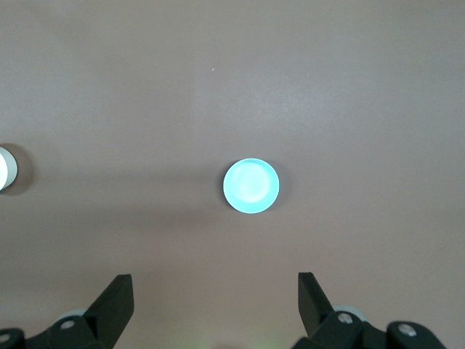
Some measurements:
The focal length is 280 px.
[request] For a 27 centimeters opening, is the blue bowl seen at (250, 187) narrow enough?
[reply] yes
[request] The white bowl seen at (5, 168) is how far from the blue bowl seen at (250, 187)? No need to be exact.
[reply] 53 centimeters
